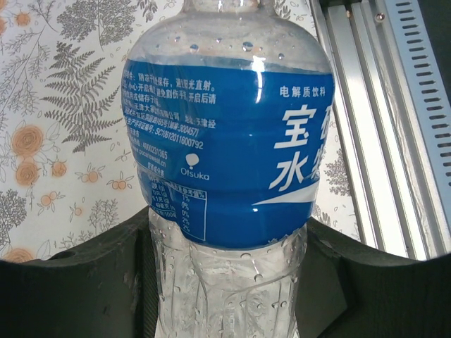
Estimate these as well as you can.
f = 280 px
Question: Check this for me: is the printed label narrower than 0.9 in? (yes/no)
Answer: No

Question: Up or down: where is the bottle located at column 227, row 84 in the image relative to the printed label?
Answer: Up

